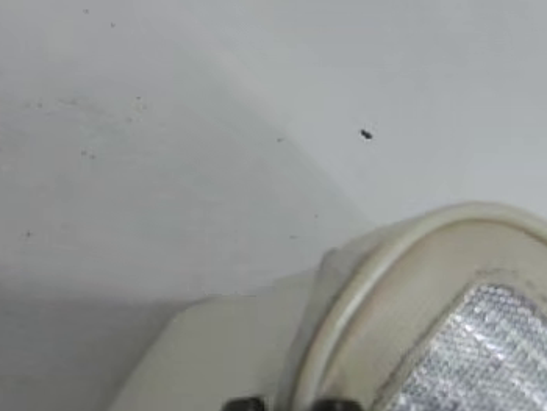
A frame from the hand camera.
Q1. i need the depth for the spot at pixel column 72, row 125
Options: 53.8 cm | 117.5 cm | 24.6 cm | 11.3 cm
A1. 24.6 cm

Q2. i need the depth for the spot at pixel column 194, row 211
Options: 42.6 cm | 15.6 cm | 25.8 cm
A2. 25.8 cm

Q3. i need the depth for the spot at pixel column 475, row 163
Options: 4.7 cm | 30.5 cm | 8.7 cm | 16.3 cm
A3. 30.5 cm

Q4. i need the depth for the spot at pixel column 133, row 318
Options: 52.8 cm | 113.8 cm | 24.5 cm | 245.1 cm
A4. 24.5 cm

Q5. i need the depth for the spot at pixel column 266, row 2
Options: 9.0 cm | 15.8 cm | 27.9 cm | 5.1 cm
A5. 27.9 cm

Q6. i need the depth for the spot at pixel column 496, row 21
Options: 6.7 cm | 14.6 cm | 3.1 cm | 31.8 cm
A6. 31.8 cm

